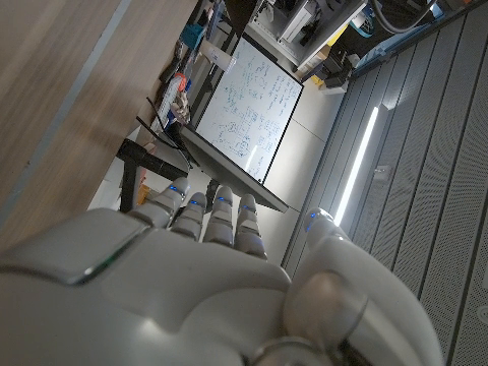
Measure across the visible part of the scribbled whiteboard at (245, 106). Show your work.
Physical size ≈ 78.2 cm
Edge pixels: (214, 91), (286, 127)
Size in pixels = √((286 - 214)² + (127 - 91)²) = 80 px
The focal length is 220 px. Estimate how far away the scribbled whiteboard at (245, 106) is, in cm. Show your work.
Distance from the camera = focal length × physical size / size in pixels = 220 × 78.2 / 80 = 215.1 cm
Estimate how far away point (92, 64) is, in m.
0.245
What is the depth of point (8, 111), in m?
0.170
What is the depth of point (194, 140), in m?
0.602
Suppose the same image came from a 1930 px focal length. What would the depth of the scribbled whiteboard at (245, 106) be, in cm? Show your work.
Distance from the camera = focal length × physical size / size in pixels = 1930 × 78.2 / 80 = 1886.6 cm
